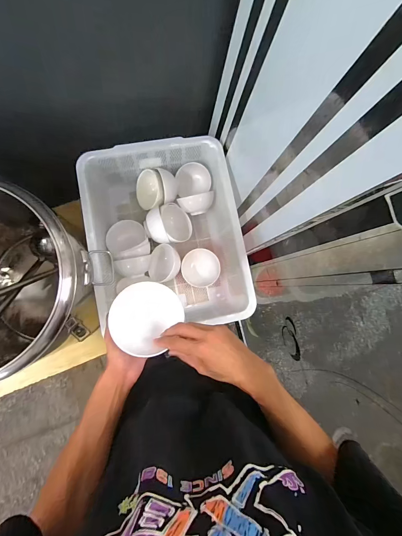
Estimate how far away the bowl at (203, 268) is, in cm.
84.7
